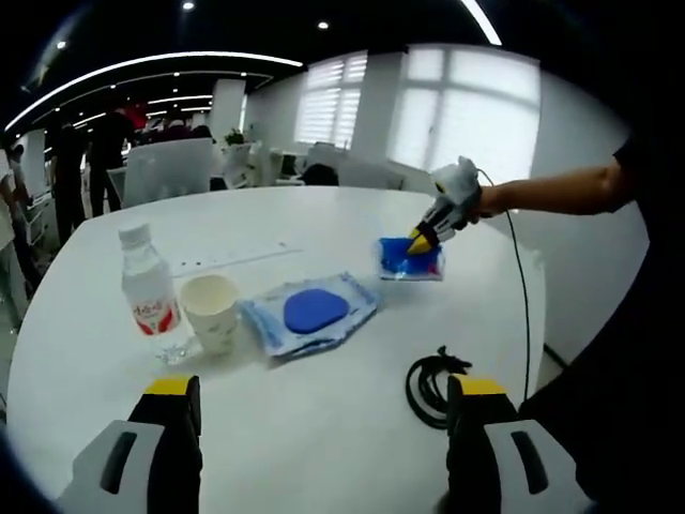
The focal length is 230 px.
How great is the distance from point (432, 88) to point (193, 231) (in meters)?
2.556

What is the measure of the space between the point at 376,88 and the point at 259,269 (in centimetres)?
300.1

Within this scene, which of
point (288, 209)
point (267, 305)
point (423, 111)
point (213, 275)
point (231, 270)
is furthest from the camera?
point (423, 111)

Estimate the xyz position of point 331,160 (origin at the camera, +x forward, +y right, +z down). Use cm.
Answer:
(231.1, -8.4, -117.6)

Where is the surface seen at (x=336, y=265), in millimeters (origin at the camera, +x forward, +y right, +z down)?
(438, -4, -3)

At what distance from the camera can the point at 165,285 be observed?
175mm

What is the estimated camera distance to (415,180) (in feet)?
7.257

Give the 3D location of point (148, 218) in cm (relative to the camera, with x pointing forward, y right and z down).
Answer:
(52.1, -60.8, -15.2)

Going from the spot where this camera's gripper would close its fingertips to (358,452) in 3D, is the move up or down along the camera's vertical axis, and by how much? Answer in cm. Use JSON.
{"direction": "down", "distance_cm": 13.8}

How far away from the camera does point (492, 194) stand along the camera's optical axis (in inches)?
12.62

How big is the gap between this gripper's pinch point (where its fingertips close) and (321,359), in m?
0.159

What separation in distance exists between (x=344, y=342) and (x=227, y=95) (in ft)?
19.341

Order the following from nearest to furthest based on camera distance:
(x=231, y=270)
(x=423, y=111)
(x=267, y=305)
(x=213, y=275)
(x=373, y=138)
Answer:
(x=213, y=275), (x=267, y=305), (x=231, y=270), (x=423, y=111), (x=373, y=138)

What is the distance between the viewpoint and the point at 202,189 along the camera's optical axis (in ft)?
2.908

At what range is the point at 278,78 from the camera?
12.252ft

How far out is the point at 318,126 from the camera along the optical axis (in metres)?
3.238

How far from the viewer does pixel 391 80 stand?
6.634 ft

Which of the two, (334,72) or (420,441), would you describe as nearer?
(420,441)

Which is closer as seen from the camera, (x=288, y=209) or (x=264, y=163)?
(x=288, y=209)

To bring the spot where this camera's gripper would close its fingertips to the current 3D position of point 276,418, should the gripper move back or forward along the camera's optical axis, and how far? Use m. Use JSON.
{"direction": "forward", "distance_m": 0.071}

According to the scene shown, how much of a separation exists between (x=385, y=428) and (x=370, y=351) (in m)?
0.109

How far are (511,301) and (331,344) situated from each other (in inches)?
17.19

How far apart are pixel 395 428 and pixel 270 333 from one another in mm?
195

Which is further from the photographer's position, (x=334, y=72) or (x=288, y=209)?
(x=334, y=72)

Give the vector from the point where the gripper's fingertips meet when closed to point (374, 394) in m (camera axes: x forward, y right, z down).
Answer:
(0.109, 0.044, 0.099)

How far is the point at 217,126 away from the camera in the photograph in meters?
3.946

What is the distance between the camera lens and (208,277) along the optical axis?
0.240 meters
